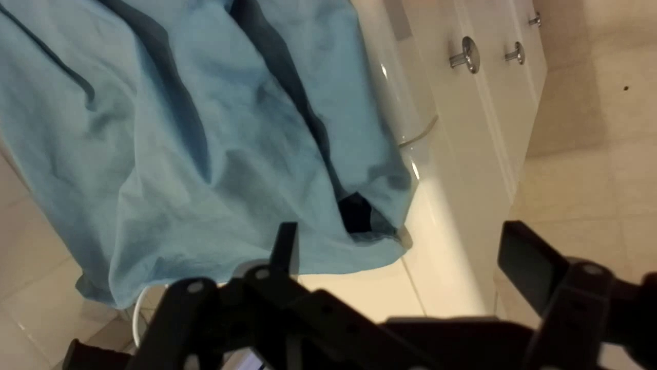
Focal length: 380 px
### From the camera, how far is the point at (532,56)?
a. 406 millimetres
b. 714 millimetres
b

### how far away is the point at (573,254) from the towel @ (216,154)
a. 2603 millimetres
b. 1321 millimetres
b

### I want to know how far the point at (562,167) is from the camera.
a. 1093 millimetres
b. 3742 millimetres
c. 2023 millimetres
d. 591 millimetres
a

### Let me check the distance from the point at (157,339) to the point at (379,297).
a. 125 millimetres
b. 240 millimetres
b

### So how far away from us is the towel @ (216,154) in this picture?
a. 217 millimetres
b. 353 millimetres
a

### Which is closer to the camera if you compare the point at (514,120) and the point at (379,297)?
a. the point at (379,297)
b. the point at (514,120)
a

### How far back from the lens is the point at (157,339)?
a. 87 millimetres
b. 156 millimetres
a

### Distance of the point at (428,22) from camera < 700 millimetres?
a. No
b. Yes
b

